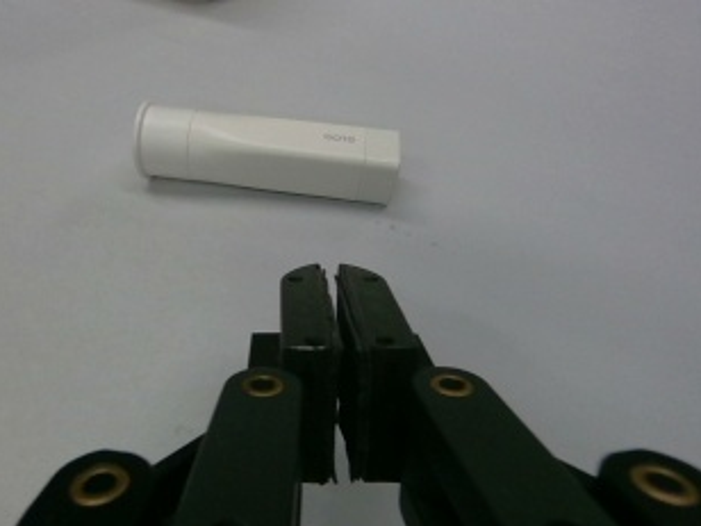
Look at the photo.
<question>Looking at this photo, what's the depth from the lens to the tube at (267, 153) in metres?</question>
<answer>It's 0.17 m away.</answer>
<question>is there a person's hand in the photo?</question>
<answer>no, there isn't</answer>
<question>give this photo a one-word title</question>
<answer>gripper</answer>
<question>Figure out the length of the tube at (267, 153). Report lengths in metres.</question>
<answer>My estimate is 0.09 m.</answer>
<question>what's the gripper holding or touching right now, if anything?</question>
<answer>it isn't holding anything, and its jaws are closed on nothing.</answer>
